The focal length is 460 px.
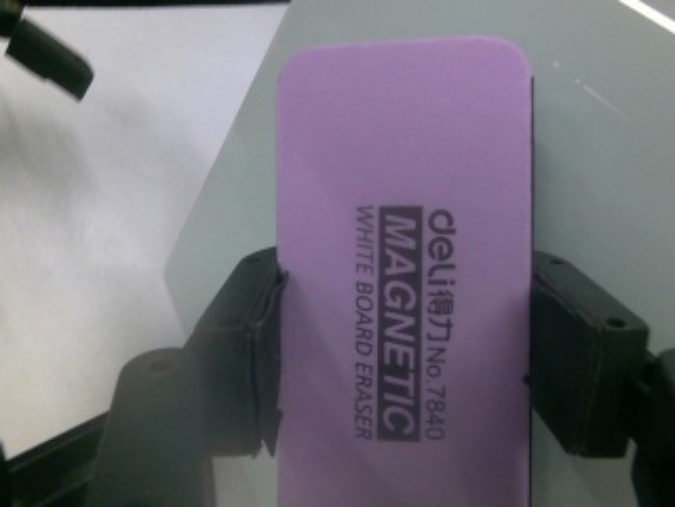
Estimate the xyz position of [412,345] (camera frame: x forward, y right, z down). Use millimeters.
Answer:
(87, 14, 17)

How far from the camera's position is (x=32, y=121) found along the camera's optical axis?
300mm

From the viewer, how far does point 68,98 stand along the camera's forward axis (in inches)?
12.58

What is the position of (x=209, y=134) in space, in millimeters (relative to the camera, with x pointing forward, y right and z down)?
(328, -90, -84)

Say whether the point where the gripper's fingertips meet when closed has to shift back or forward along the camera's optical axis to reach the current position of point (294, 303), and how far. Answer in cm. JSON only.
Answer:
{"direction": "back", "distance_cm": 2.0}

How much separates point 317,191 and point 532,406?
5.8cm

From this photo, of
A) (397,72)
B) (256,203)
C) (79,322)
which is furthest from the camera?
(79,322)

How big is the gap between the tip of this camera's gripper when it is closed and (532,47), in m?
0.073

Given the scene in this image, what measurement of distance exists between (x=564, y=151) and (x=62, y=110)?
12.53 inches

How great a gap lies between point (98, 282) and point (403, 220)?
0.207 m

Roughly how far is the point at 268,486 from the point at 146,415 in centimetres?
14.4

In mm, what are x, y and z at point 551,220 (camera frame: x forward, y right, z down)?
(116, 56, -8)

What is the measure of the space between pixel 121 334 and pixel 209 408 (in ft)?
0.574

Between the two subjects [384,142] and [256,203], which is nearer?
[384,142]

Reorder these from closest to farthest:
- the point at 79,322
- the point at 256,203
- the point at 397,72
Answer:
the point at 397,72 → the point at 256,203 → the point at 79,322

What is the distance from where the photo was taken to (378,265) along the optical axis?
0.289 feet

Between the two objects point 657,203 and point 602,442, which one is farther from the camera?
point 657,203

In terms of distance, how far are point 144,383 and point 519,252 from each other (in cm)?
6.6

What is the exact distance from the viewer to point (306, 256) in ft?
0.299

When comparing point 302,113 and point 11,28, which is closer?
point 302,113

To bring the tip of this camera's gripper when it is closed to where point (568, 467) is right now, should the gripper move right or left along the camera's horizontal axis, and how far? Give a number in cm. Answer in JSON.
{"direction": "right", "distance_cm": 3.6}

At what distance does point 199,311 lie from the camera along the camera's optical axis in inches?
8.68

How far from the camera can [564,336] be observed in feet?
0.245

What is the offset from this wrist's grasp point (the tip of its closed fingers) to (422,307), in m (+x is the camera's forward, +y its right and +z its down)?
(-0.026, 0.002, 0.002)

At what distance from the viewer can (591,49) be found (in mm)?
109

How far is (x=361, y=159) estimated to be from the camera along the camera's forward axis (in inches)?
3.49

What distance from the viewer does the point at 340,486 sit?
8.9cm
